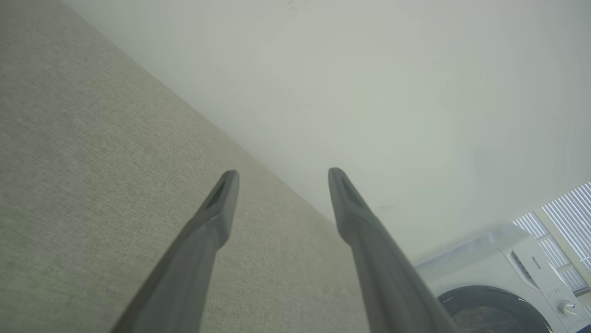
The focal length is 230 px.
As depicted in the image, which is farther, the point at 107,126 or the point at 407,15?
the point at 407,15

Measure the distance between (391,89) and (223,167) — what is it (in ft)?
1.645

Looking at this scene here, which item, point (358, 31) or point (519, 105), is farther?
point (519, 105)

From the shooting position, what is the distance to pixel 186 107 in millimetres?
388

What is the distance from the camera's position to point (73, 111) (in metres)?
0.210

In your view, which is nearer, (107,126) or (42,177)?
(42,177)

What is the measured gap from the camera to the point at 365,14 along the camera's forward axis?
1.665 feet

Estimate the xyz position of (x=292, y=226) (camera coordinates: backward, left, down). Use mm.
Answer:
(-411, 2, 121)

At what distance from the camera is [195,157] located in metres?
0.314

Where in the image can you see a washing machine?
(490,268)

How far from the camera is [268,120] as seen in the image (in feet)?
2.029

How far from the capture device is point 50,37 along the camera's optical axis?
24.1 cm

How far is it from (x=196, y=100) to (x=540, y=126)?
1.101m

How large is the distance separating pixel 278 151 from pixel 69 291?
0.559 metres

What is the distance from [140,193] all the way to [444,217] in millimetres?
1103

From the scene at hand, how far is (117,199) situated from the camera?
196 mm

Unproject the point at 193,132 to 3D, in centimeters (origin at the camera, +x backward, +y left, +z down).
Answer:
(-35.3, 15.8, -4.2)

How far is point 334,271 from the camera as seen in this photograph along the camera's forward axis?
435 millimetres
